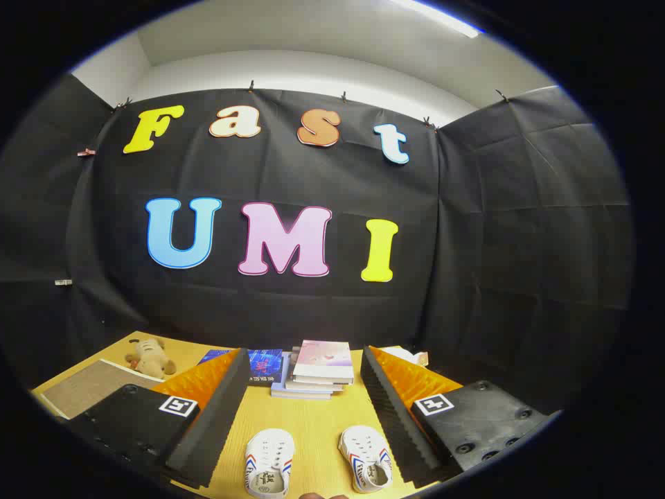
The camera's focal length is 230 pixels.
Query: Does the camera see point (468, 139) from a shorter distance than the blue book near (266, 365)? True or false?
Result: False.
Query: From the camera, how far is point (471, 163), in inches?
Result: 34.7 in.
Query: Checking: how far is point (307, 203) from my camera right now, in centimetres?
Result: 88.3 cm.
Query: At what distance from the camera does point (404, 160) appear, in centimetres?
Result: 100.5 cm.
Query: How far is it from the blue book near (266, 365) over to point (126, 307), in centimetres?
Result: 78.5 cm.
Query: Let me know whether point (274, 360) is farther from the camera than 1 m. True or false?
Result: False.
